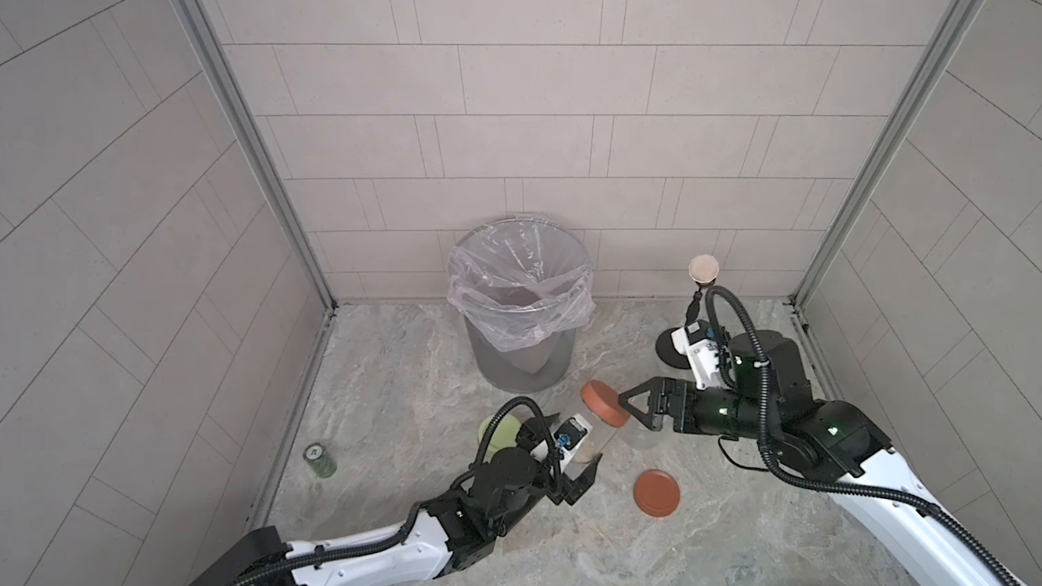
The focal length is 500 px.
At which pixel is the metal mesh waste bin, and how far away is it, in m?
(494, 364), 1.073 m
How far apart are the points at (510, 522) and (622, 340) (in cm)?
61.3
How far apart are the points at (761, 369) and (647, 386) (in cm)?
15.0
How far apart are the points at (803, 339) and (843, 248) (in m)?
0.221
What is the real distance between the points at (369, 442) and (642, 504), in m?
0.534
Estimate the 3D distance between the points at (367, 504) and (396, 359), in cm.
33.5
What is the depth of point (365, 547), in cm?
50.4
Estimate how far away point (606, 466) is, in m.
0.949
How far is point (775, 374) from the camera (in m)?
0.515
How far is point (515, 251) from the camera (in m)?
1.002
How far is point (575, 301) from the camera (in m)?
0.872
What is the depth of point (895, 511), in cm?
44.0
